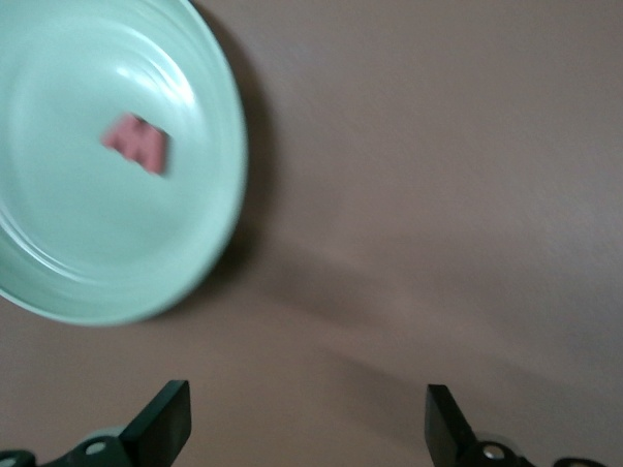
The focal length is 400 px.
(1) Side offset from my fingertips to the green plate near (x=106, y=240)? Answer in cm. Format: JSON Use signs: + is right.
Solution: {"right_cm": -12.6}
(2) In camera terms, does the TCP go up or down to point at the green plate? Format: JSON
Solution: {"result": "up"}
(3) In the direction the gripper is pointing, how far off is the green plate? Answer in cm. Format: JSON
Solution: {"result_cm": 8.1}
